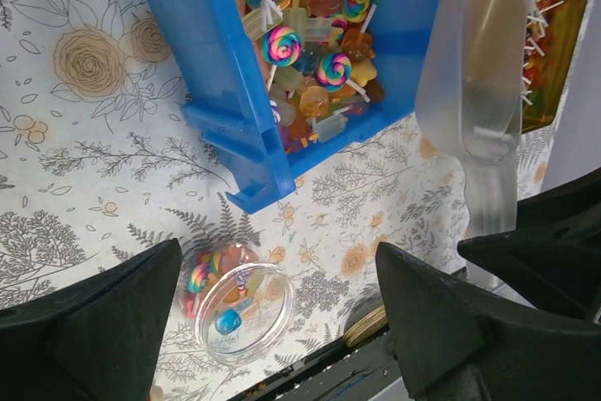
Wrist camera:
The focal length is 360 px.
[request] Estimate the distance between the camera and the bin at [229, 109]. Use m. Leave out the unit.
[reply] 0.188
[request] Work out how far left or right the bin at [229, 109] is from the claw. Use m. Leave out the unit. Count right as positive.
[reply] -0.024
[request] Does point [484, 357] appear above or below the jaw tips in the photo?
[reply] below
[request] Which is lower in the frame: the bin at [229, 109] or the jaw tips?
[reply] the jaw tips
